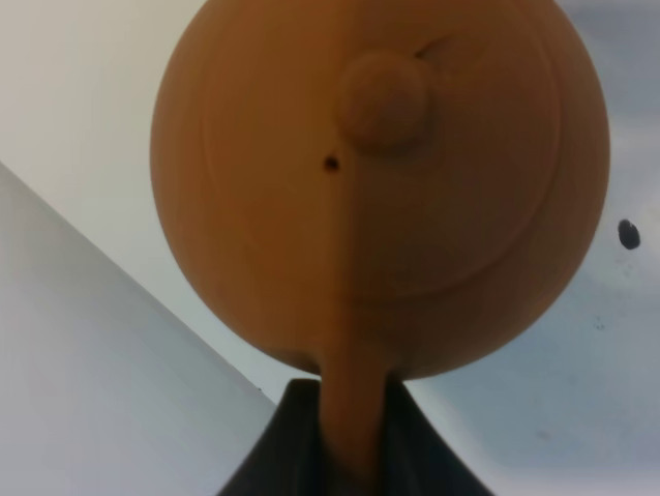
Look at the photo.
Estimate the true distance between pixel (x=639, y=370) and pixel (x=334, y=420). Answer in millimeters. Tell me briefly. Answer: Roughly 149 millimeters in a straight line.
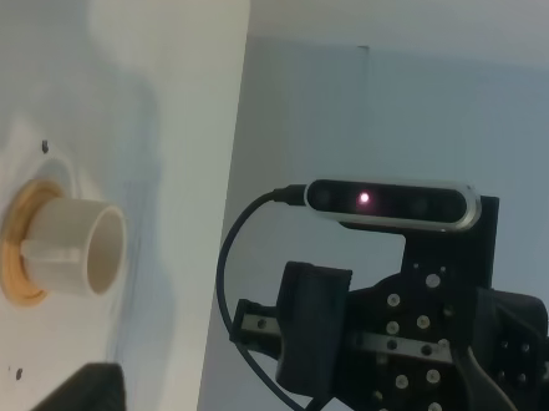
Estimate the true distance between pixel (x=360, y=64) and pixel (x=354, y=20). Answer in millimeters. Tell me briefly. Answer: Roughly 91 millimeters in a straight line.
